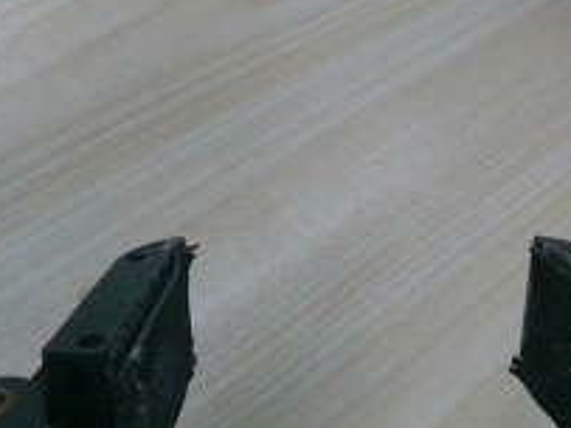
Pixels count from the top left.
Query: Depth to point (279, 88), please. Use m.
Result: 0.186 m
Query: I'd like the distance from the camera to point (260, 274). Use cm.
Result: 15.8 cm
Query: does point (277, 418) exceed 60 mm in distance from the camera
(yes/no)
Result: yes
